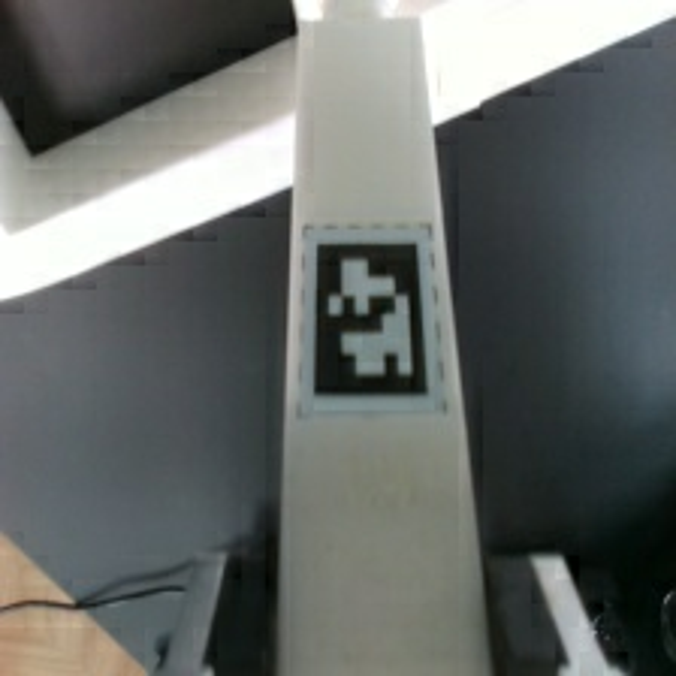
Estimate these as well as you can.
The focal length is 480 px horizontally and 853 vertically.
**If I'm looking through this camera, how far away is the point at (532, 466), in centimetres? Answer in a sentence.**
From the lens, the point at (532, 466) is about 39.1 centimetres away.

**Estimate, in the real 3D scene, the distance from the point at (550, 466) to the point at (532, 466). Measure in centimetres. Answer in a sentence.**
The point at (550, 466) and the point at (532, 466) are 1.6 centimetres apart.

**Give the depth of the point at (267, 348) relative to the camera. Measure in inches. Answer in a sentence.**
Measured from the camera, the point at (267, 348) is 11.8 inches away.

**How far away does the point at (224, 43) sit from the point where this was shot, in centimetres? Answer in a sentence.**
The point at (224, 43) sits 20.5 centimetres from the camera.

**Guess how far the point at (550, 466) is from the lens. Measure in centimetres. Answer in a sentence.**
Measured from the camera, the point at (550, 466) is 39.4 centimetres away.

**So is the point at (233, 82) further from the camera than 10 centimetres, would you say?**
Yes

